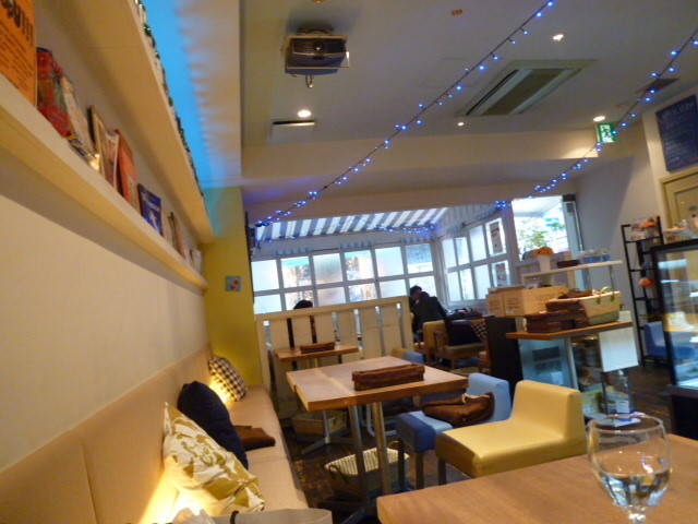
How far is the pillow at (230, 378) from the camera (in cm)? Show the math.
Edges: (210, 358), (241, 399)
Real size ≈ 39.7 cm
Apparent size = √((241 − 210)² + (399 − 358)²) = 51 px
Focal length ≈ 500 px
Distance from the camera = focal length × real size ÷ apparent size = 500 × 39.7 ÷ 51 = 389.2 cm
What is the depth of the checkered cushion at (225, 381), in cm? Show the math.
Edges: (210, 359), (242, 399)
Real size ≈ 39.4 cm
Apparent size = √((242 − 210)² + (399 − 359)²) = 51 px
Distance from the camera = focal length × real size ÷ apparent size = 500 × 39.4 ÷ 51 = 386.3 cm
